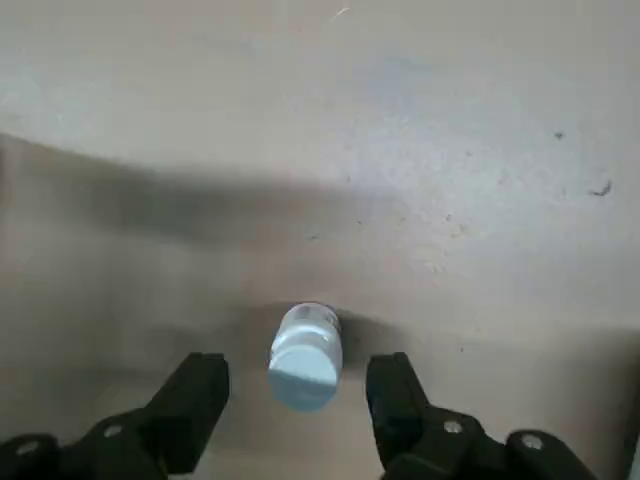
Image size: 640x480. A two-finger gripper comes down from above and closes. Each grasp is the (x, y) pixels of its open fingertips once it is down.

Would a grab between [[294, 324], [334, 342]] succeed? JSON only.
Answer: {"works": false, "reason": "too_narrow"}

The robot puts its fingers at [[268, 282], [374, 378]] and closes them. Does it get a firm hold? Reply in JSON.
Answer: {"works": true}

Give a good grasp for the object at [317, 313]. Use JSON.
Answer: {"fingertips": [[253, 338], [363, 355]]}

